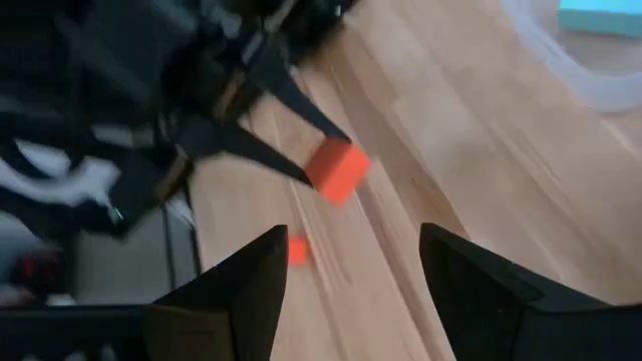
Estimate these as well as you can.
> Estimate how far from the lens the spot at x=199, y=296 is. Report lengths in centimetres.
Around 6.1 centimetres.
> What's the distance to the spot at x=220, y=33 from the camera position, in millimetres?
Maybe 170 millimetres.
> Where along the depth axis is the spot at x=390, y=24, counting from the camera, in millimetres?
404 millimetres, roughly.
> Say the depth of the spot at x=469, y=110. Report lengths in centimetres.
About 32.3 centimetres from the camera.
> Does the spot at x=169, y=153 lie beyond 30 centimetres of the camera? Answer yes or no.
no
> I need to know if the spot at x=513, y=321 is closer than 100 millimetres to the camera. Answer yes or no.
yes
